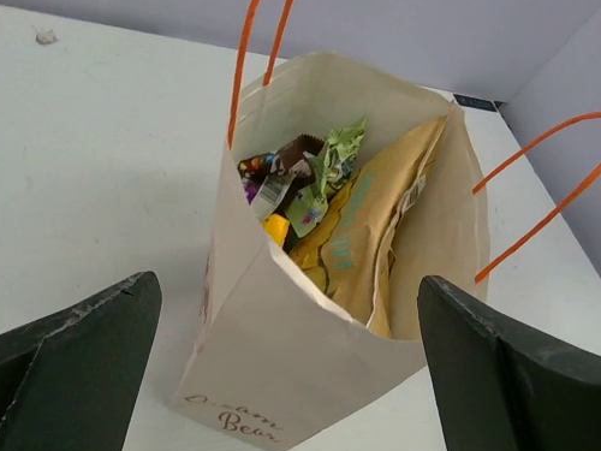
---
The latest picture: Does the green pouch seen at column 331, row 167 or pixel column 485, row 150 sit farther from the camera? pixel column 485, row 150
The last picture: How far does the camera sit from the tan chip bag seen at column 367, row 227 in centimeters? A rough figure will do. ~28cm
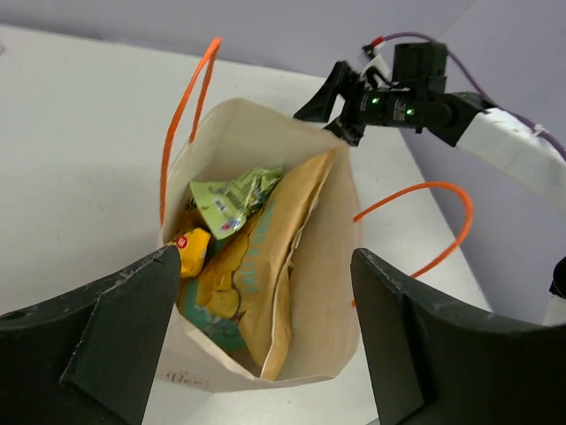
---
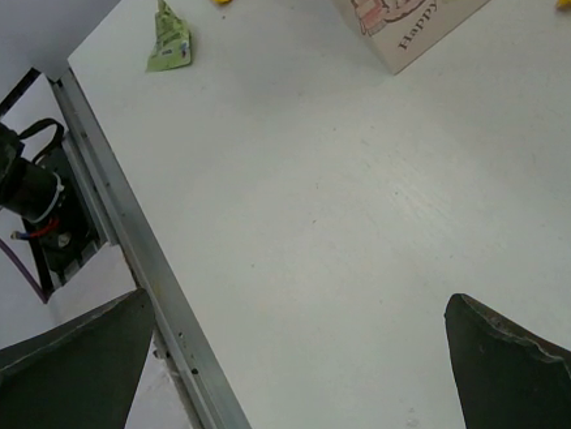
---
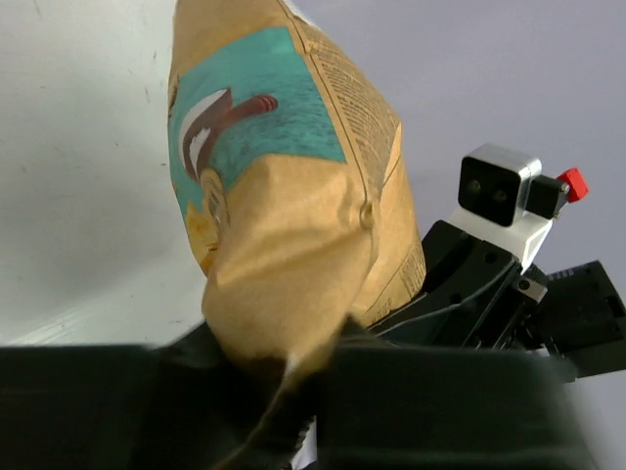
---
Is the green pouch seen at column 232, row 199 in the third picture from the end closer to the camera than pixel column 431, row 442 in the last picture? no
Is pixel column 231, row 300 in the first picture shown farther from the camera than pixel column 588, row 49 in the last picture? no
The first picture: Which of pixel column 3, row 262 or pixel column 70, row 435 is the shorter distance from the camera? pixel column 70, row 435
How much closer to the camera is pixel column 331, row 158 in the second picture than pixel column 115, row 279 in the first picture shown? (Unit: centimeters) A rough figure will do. 14cm
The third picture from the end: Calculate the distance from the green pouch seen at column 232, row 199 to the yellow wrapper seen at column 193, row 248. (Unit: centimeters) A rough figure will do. ~6cm
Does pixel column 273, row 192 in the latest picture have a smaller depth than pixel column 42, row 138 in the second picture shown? yes
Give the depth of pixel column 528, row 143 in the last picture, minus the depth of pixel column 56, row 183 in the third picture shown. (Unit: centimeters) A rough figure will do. -19cm
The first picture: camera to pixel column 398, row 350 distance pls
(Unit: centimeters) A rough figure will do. ~22cm
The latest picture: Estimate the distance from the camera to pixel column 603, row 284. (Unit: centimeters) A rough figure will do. ~25cm
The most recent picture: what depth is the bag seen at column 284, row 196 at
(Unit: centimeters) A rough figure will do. ~9cm
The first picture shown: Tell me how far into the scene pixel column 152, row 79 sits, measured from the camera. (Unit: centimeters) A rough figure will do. ~63cm
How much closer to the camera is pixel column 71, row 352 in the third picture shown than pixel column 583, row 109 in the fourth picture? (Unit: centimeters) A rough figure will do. 31cm
